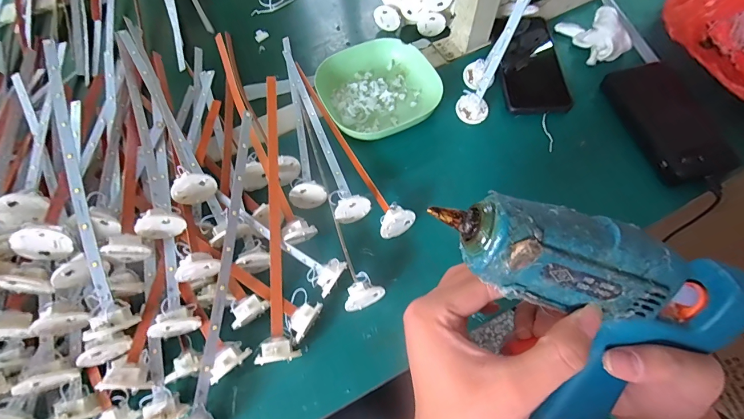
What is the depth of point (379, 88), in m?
0.440
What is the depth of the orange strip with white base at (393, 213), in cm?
42.6
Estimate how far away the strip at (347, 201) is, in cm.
44.3
